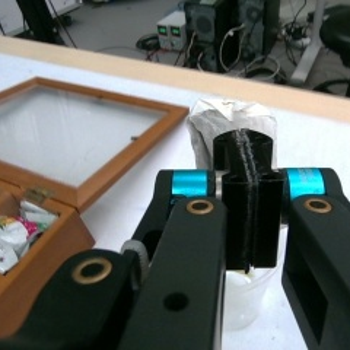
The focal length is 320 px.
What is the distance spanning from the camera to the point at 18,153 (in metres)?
0.398

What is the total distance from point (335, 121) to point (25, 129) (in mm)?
390

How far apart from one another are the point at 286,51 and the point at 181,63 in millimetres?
600

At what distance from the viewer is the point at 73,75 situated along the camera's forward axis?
1.698ft

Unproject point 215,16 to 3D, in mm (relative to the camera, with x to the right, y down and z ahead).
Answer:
(188, -730, 1443)

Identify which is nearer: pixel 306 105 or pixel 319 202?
pixel 319 202

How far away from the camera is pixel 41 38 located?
1.425 meters

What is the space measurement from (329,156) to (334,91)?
1167mm

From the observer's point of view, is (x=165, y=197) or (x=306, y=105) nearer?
(x=165, y=197)

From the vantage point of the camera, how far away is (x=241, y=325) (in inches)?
8.63

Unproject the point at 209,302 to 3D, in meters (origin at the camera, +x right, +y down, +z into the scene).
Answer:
(0.005, 0.020, 0.049)

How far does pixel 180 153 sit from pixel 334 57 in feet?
5.326

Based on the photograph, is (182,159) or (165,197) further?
(182,159)

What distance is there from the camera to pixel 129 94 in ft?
1.507

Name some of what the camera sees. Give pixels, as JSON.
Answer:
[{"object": "white tea bag", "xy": [231, 116]}, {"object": "cup", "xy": [241, 299]}]

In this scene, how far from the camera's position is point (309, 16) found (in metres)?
1.941

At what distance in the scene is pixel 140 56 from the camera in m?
1.898

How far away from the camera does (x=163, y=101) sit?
43.3cm
